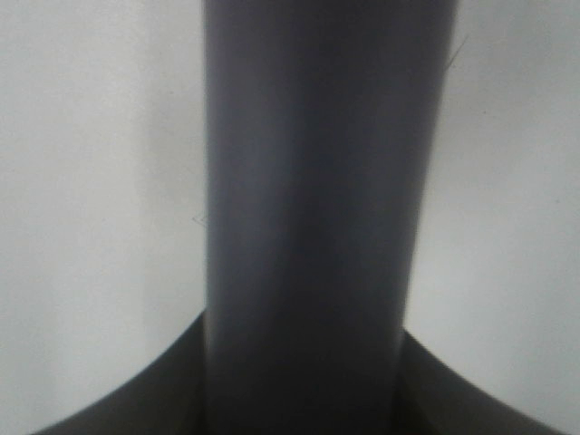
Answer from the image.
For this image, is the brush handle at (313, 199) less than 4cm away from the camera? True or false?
false
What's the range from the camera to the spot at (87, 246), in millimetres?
approx. 163mm
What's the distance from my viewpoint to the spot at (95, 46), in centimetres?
approx. 13.6cm
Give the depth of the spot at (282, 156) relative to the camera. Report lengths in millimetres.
approx. 66mm
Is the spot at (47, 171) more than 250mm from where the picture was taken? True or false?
false
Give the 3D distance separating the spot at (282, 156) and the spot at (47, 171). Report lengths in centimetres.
approx. 11.6cm
